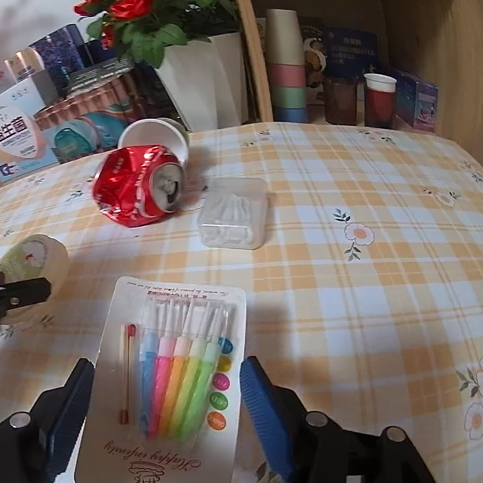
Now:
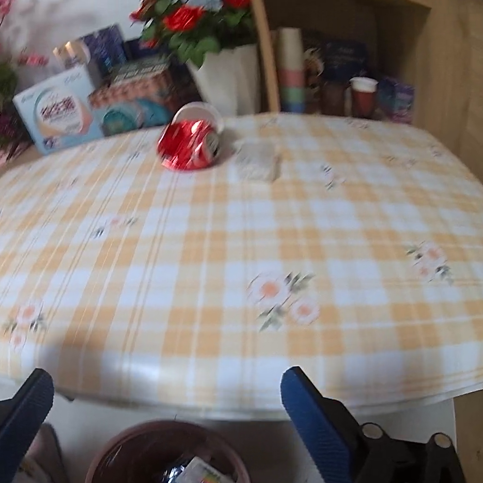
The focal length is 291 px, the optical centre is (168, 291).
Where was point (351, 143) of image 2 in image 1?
[373, 166]
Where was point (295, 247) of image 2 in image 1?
hidden
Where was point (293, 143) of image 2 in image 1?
[293, 169]
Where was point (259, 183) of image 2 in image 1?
[236, 250]
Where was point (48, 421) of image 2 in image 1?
hidden
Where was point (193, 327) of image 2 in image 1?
out of view
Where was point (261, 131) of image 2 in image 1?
[246, 152]
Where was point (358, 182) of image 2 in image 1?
[392, 242]
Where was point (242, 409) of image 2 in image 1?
out of view
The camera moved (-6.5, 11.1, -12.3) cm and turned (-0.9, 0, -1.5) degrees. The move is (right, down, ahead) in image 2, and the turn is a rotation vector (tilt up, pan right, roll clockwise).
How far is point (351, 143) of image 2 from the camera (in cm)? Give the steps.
Match in image 1: (373, 166)
Lens distortion: too large to triangulate
Depth ≈ 39.5 cm
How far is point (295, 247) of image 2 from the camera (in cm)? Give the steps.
Match in image 1: hidden, so can't triangulate
Depth ≈ 28.0 cm
